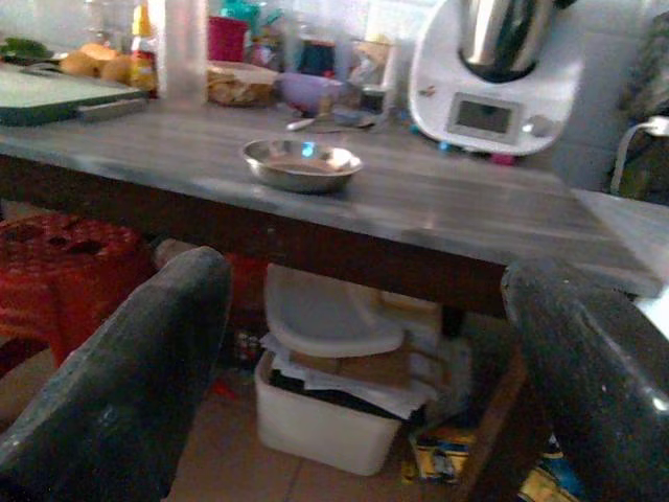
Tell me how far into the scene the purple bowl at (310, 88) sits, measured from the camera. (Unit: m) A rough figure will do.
approximately 0.80 m

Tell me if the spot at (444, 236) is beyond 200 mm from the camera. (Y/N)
Y

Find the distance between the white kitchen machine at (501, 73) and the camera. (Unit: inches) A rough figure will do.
approximately 28 in

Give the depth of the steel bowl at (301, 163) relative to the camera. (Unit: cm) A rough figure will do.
approximately 49 cm

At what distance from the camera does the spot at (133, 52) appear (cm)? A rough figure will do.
approximately 73 cm

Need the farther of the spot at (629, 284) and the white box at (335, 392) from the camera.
the white box at (335, 392)

